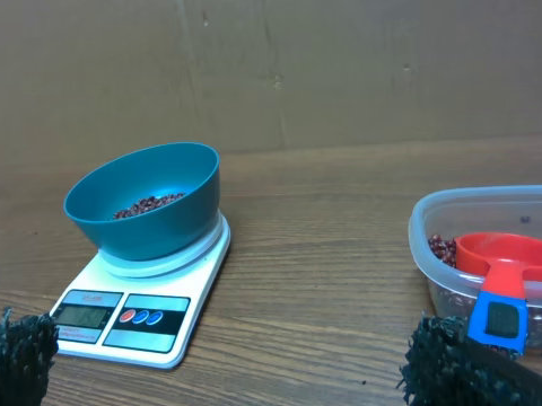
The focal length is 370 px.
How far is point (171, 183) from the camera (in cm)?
47.0
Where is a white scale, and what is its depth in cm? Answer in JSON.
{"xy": [128, 308], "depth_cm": 34.4}
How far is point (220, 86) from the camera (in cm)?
61.7
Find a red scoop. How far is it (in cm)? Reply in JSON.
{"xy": [541, 263], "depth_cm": 25.2}
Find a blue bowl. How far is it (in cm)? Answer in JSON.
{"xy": [173, 168], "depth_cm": 46.4}
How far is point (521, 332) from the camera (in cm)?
17.4
